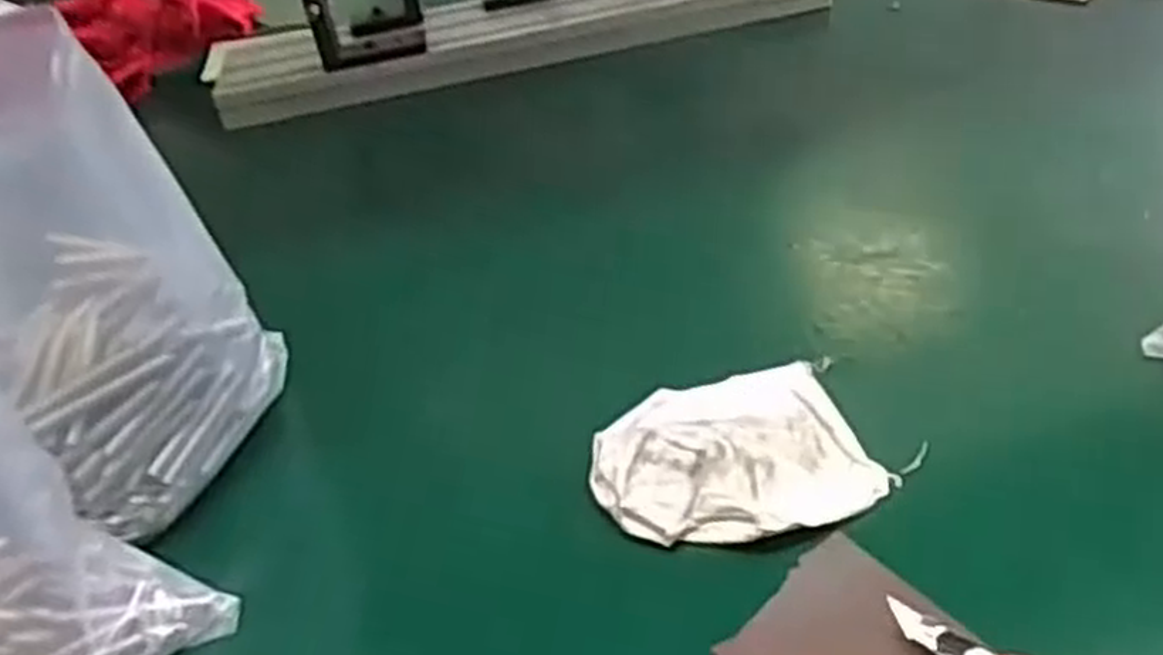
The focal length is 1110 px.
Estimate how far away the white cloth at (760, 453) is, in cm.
47.9
